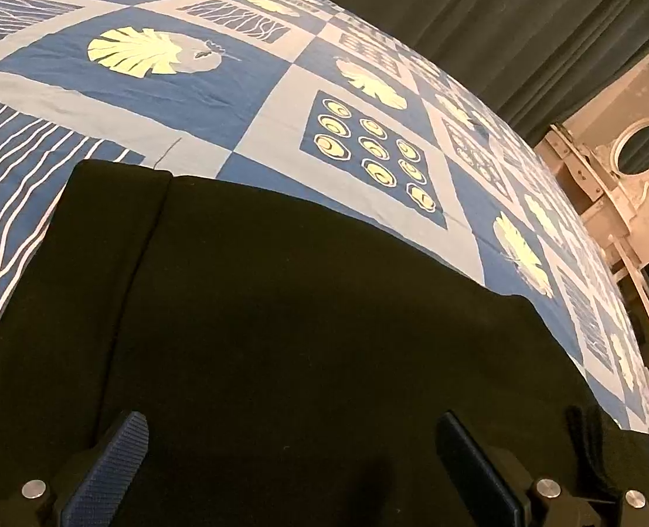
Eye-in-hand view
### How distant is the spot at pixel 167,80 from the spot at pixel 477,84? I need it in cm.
roughly 303.2 centimeters

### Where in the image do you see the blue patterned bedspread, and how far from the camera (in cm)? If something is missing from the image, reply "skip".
55,95, 16.6 centimeters

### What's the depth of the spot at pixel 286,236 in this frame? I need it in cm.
roughly 15.8 centimeters

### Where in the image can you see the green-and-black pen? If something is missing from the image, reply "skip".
skip

